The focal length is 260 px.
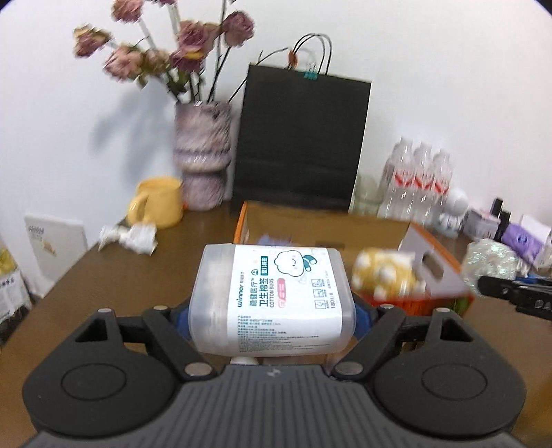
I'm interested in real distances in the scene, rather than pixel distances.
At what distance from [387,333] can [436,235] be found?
2.195 ft

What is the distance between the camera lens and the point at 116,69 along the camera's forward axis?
0.31m

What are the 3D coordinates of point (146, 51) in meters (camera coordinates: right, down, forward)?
(-0.274, -0.382, 0.399)

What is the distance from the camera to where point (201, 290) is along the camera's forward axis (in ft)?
0.37

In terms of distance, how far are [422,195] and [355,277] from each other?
0.41m

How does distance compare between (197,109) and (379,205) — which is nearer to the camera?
(197,109)

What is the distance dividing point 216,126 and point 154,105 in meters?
0.24

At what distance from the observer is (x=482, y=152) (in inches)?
22.49

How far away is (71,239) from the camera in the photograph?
0.76m

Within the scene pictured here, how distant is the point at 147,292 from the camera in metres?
0.32

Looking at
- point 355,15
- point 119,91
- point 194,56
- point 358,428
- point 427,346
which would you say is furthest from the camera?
point 119,91

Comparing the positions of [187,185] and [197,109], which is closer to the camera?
[197,109]

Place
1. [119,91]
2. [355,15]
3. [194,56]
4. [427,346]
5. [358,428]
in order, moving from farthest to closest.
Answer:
1. [119,91]
2. [355,15]
3. [194,56]
4. [427,346]
5. [358,428]

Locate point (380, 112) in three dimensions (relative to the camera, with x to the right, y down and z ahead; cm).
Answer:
(26.5, -29.6, 56.0)

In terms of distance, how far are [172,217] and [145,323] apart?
1.440ft

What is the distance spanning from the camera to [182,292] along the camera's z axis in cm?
32.7

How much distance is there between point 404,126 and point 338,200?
0.931 ft

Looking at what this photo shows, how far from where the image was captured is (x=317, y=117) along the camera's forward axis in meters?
0.48

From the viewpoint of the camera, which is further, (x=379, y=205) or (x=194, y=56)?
(x=379, y=205)

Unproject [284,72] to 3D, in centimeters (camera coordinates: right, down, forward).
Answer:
(2.0, -31.7, 44.6)

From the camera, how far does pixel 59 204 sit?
0.70 meters

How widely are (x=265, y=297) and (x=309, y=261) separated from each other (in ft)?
0.10

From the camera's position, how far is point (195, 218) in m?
0.53
